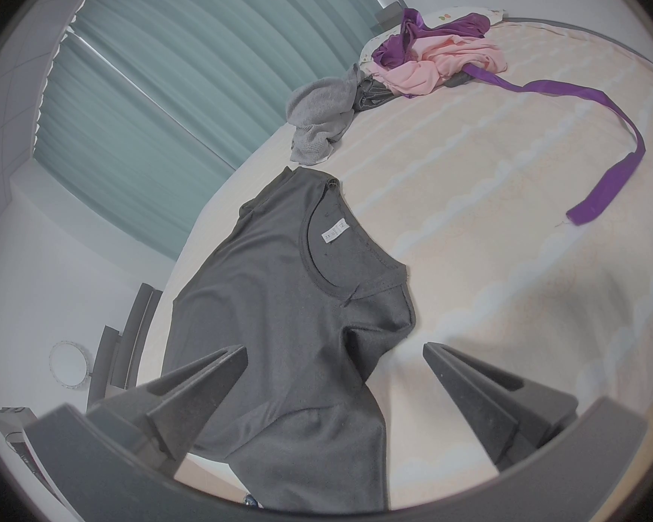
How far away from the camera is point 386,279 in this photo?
15.1 cm

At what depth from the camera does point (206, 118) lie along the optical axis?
44.20 inches

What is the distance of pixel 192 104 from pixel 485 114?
69.93 inches

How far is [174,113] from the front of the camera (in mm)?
1020

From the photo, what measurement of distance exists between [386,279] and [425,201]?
8.3cm

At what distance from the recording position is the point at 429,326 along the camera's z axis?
0.118 meters

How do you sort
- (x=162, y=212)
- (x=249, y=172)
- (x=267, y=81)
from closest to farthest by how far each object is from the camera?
(x=249, y=172) → (x=267, y=81) → (x=162, y=212)

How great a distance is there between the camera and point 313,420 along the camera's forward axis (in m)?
0.126

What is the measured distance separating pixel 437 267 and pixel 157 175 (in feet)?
7.294

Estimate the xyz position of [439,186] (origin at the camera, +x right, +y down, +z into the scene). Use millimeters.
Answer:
(107, -71, 161)

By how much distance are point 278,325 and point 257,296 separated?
68mm

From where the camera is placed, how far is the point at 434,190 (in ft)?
0.531

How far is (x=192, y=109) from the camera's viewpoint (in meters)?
1.041

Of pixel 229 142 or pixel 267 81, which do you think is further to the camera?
pixel 229 142

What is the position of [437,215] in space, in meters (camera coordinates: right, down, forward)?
(0.095, -0.038, 0.150)

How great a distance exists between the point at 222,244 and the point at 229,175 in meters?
1.436

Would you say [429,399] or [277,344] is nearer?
[429,399]

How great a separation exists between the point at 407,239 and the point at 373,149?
178mm

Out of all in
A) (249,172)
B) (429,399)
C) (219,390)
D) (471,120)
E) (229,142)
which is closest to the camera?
(219,390)

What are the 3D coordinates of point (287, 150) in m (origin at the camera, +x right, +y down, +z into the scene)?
(-0.122, -0.342, 0.549)

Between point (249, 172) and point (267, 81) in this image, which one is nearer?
point (249, 172)

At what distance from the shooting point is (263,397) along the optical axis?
0.544 ft

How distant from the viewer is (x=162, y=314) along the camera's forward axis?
0.649 metres
